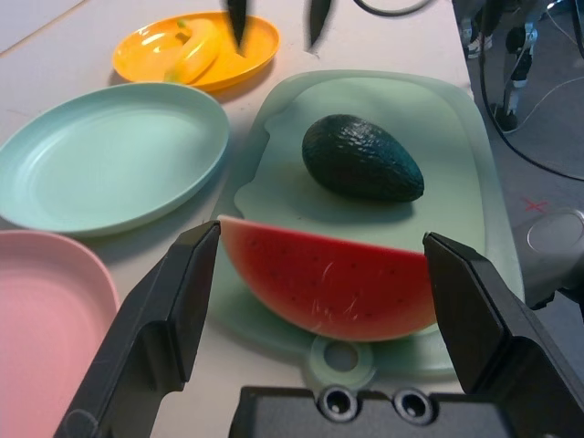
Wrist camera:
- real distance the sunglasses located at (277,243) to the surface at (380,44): Can't see any sunglasses
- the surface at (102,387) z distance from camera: 2.5 in
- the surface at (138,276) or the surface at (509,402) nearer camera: The surface at (509,402)
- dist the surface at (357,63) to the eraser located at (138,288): Not in view
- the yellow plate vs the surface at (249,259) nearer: The surface at (249,259)
